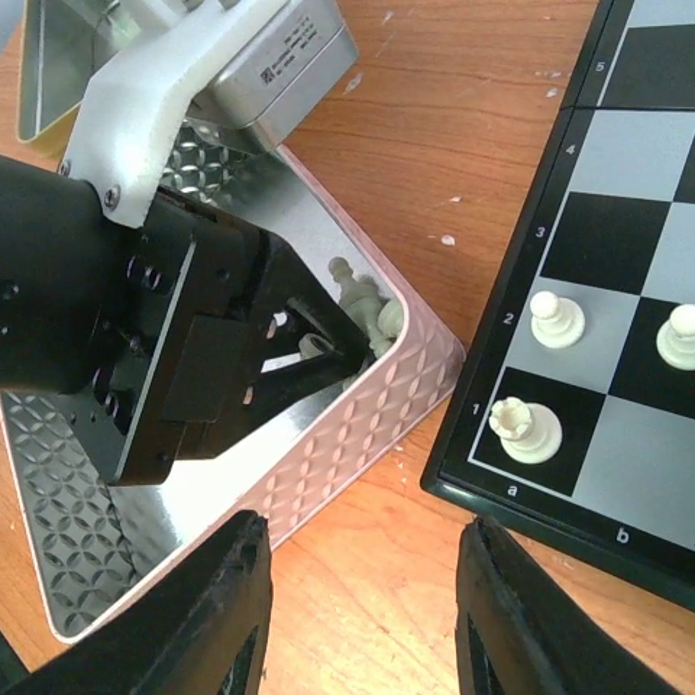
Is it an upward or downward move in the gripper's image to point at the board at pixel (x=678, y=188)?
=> up
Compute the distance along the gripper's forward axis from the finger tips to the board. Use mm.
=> 106 millimeters
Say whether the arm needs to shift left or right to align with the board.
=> right
